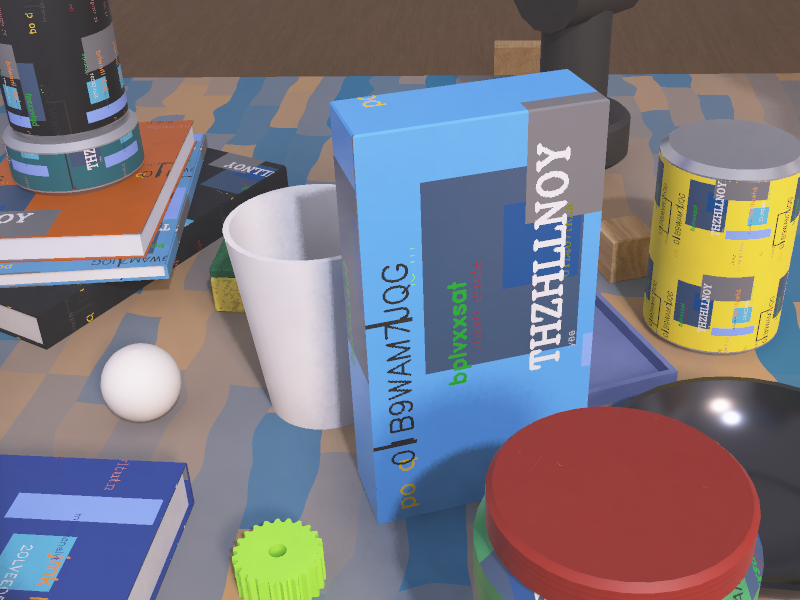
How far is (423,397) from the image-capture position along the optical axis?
421 millimetres

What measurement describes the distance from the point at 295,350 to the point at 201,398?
0.278 feet

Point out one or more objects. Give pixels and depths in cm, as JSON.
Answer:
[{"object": "can", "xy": [722, 235], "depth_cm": 51.0}]

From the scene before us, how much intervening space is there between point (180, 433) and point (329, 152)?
353mm

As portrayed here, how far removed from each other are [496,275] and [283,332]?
0.120 metres

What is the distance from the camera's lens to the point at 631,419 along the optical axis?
0.320 meters

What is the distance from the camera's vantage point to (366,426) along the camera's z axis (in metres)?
0.434

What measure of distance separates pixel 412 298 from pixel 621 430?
110 mm

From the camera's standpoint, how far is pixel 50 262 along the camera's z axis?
1.978 ft

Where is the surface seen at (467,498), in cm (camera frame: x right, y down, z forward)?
(3.0, 9.0, 45.8)

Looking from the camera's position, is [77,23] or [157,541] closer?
[157,541]

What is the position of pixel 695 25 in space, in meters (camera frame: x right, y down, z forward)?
(1.156, -1.074, 3.969)

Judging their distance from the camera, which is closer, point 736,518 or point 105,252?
point 736,518

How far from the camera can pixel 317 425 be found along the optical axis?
0.508 m

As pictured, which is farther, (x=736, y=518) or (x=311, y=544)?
(x=311, y=544)

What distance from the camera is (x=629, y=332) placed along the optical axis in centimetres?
55.9

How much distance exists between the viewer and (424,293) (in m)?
0.395

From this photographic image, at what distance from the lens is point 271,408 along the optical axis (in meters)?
0.526
